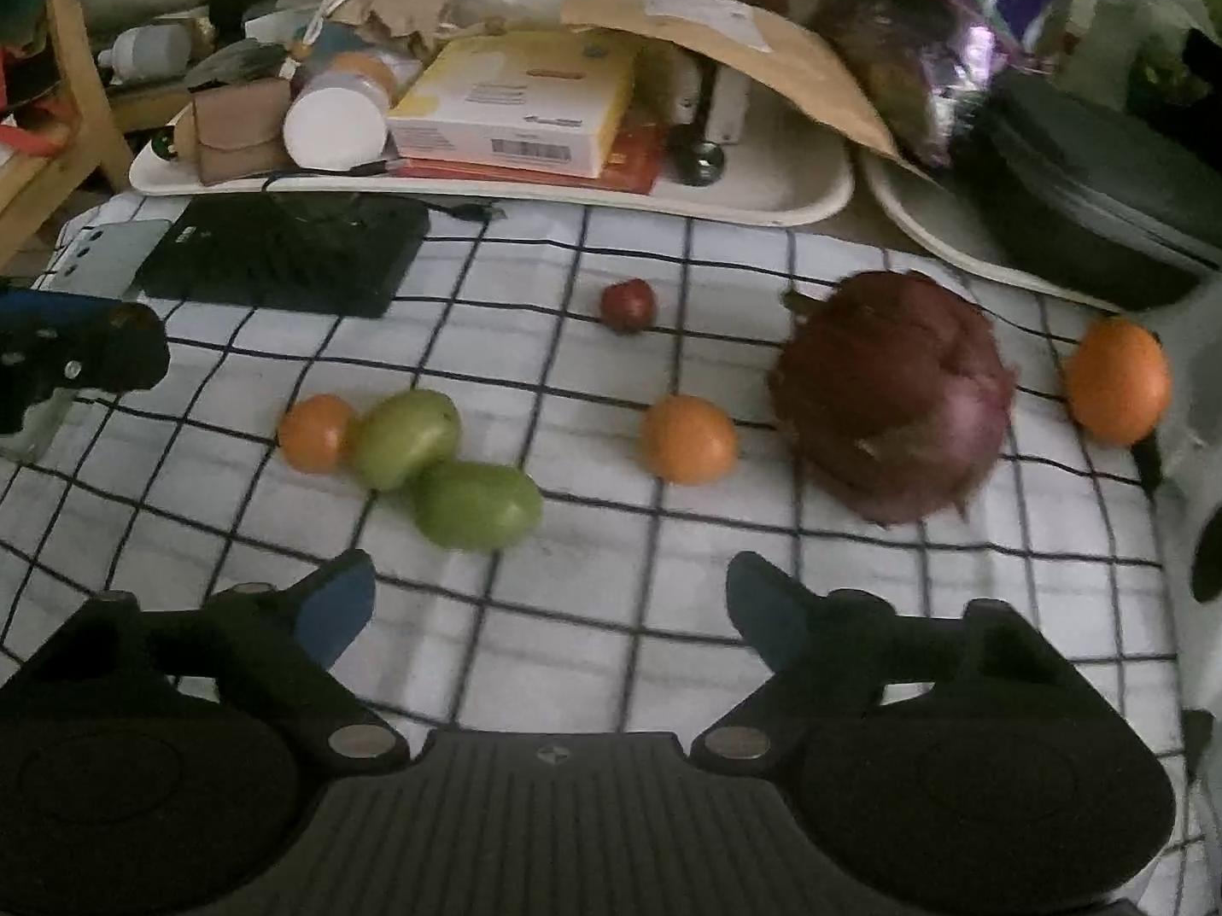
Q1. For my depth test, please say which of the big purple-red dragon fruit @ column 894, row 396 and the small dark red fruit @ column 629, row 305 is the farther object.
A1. The small dark red fruit.

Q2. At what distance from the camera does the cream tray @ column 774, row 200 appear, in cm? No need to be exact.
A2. Roughly 28 cm.

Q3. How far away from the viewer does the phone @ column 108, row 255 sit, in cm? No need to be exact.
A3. Roughly 29 cm.

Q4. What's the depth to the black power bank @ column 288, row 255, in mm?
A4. Roughly 270 mm.

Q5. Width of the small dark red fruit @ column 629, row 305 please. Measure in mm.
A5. Roughly 22 mm.

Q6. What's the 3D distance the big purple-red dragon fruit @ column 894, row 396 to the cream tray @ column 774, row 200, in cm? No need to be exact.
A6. Roughly 16 cm.

